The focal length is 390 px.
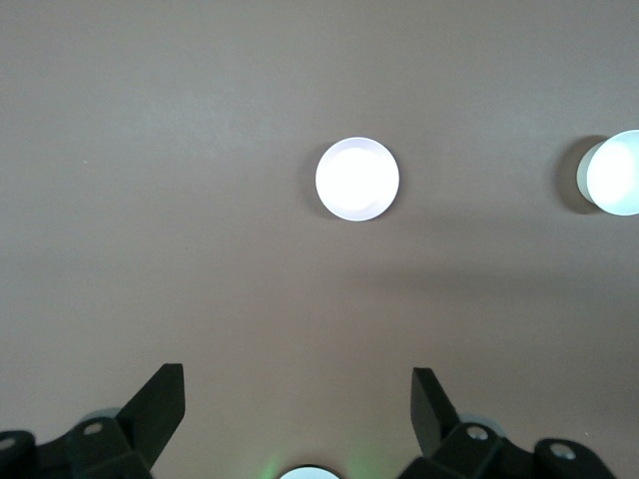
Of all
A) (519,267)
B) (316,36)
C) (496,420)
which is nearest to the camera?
(316,36)

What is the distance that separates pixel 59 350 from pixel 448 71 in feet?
2.594

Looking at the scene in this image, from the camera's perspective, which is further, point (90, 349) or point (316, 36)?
point (90, 349)

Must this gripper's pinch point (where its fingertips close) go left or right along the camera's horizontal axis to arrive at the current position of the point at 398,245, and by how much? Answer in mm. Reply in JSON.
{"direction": "right", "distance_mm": 132}

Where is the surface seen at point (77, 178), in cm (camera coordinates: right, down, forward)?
(-39.2, -10.5, 61.3)

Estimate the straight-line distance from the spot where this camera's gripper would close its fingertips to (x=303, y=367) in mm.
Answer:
522

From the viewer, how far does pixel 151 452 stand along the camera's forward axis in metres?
0.125

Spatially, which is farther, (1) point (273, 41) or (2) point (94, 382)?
(2) point (94, 382)

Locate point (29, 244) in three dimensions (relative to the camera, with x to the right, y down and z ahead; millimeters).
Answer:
(-487, 2, 637)

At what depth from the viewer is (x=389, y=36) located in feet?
1.835

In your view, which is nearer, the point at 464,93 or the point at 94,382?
the point at 464,93

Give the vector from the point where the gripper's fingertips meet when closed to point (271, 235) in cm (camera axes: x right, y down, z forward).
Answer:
(-7.2, -7.6, 45.7)

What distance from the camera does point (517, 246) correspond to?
0.612m

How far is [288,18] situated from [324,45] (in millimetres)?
65

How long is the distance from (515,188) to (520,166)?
0.110 ft

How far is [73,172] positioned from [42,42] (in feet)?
0.630

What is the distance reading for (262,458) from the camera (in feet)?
2.301

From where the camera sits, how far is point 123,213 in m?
0.622

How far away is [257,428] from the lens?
69.0 cm

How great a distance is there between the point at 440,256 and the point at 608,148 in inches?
11.10

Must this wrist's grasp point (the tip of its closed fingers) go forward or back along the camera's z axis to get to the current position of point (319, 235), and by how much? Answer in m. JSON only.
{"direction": "forward", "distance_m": 0.455}

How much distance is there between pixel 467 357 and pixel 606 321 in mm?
231

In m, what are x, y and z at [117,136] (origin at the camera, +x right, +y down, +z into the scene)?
(-0.320, -0.168, 0.598)

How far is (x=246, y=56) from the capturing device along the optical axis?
0.571 meters

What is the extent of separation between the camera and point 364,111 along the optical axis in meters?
0.581

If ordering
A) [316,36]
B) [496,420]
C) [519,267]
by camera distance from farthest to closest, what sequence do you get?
[496,420] → [519,267] → [316,36]

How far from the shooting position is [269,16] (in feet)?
1.834
